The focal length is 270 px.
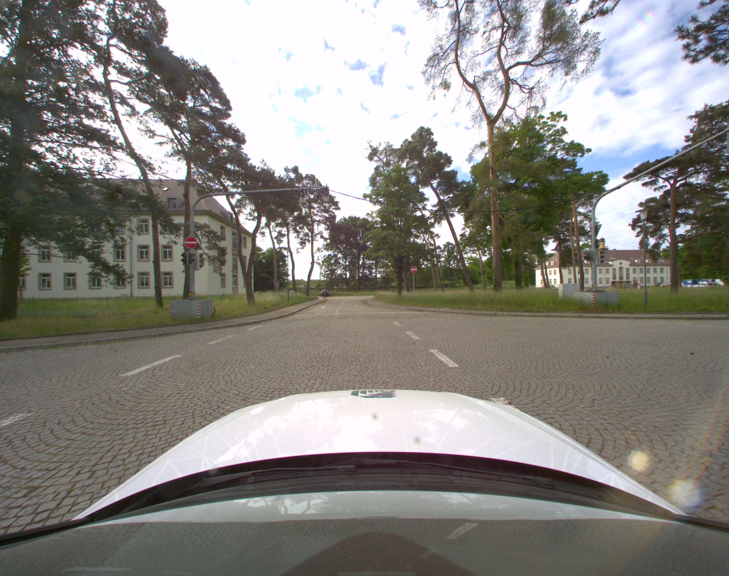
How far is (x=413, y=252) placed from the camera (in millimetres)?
30754

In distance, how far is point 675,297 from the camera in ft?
49.0

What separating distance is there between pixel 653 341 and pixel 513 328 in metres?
3.51

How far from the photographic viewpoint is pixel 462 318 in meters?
13.7

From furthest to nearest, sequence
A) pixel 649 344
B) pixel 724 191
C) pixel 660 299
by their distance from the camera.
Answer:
1. pixel 724 191
2. pixel 660 299
3. pixel 649 344

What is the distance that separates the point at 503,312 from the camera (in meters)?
16.0

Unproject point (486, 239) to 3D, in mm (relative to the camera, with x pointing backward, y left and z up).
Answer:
(-28674, -12296, 4852)

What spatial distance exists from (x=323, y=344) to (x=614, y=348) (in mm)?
7208

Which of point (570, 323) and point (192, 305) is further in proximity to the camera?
point (192, 305)

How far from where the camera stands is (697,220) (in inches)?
962

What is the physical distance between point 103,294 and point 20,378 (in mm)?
41254

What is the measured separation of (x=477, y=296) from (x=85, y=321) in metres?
22.4

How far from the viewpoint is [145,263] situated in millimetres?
35626

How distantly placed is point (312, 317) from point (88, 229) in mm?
11741

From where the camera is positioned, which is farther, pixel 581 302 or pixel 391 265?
pixel 391 265

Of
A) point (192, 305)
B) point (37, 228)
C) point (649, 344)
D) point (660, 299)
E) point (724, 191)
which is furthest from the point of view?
point (724, 191)

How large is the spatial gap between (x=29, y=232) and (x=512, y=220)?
23907 millimetres

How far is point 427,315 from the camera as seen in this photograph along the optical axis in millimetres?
15402

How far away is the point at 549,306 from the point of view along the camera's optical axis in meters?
16.0

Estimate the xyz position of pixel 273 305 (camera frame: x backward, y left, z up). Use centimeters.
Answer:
(-2205, 779, -150)

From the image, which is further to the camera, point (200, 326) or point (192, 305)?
point (192, 305)

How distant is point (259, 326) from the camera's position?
12.1 meters

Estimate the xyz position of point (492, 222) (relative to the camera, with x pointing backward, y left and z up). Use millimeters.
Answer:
(-21375, -9660, 4985)
